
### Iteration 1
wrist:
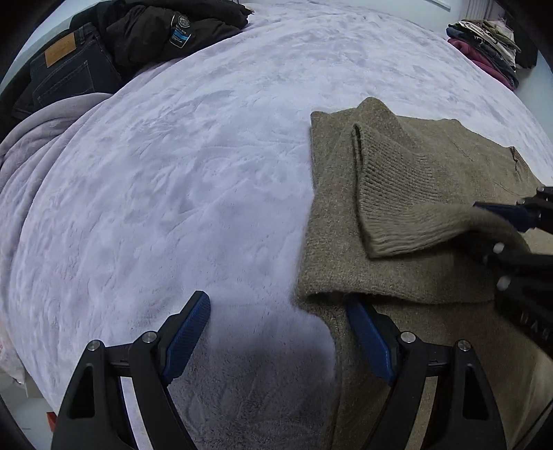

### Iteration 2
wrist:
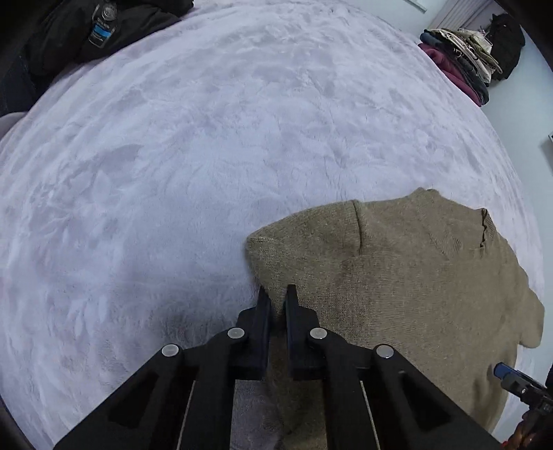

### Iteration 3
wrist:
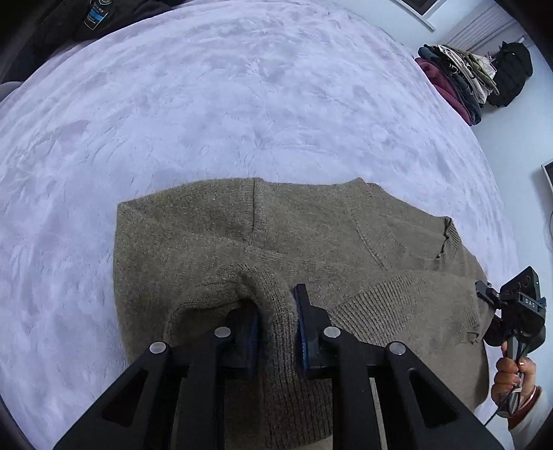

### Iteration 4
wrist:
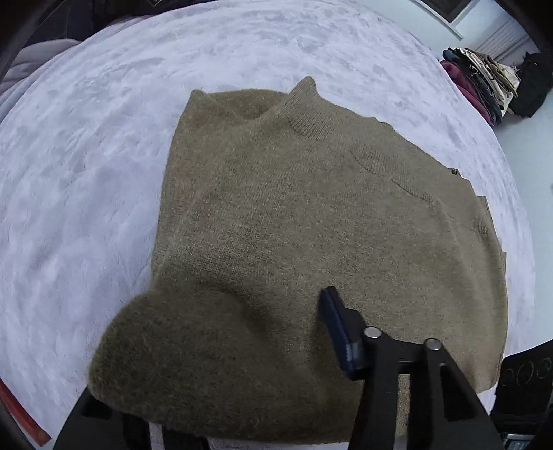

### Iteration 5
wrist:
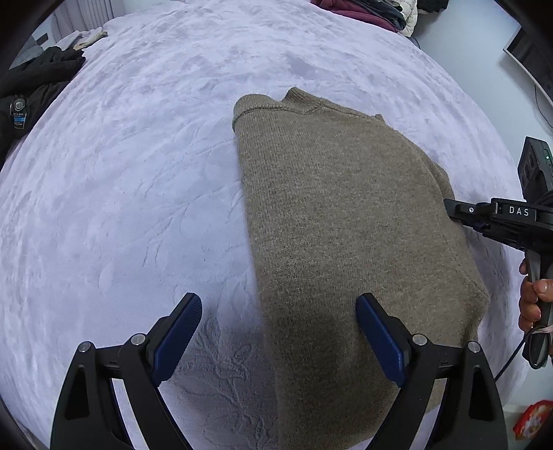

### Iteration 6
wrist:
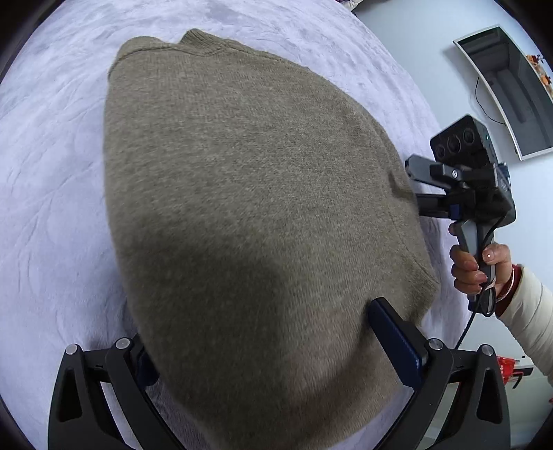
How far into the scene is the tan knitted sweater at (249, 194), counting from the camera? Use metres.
0.090

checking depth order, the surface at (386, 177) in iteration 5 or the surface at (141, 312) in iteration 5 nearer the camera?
surface at (141, 312) in iteration 5

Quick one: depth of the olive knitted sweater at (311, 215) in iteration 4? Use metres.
0.131

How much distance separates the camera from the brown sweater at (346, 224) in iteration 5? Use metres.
0.134

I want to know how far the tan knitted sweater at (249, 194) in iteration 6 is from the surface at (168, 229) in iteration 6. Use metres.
0.037

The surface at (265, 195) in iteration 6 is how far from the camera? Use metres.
0.094

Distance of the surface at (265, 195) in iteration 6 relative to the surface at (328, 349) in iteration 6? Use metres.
0.080

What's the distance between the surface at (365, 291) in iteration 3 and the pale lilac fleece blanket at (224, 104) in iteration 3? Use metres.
0.189

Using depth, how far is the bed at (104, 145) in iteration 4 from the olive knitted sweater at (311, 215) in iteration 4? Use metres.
0.183

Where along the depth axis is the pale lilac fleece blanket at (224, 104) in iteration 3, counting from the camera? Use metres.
0.160

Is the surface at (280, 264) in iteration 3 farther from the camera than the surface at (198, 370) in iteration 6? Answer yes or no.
yes

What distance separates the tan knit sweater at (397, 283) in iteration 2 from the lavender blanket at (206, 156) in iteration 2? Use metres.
0.172

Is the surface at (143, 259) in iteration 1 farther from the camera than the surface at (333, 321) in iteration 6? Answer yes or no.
yes

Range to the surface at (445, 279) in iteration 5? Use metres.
0.132

